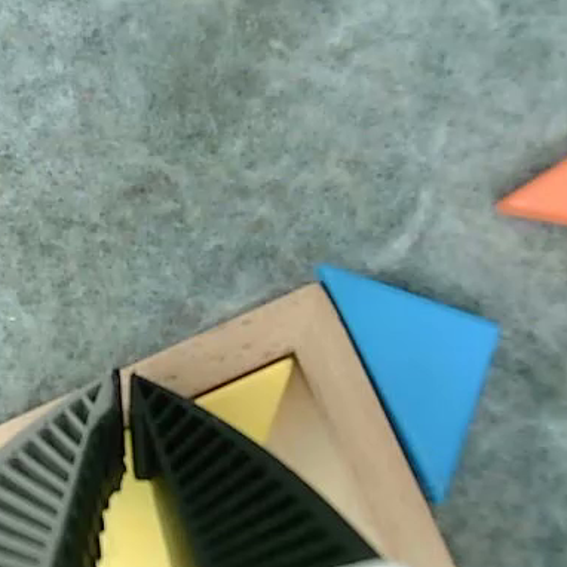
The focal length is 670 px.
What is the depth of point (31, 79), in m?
0.125
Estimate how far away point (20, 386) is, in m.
0.126
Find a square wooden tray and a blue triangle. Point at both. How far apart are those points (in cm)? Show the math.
Square wooden tray: pixel (239, 340), depth ≈ 11.9 cm
Blue triangle: pixel (410, 365), depth ≈ 11.4 cm
Gap in the image plane ≈ 2.9 cm
Depth gap = 11.9 − 11.4 = 0.5 cm
Total distance = √(gap in the image plane² + depth gap²) = √(2.9² + 0.5²) = 2.9 cm
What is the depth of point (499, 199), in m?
0.115
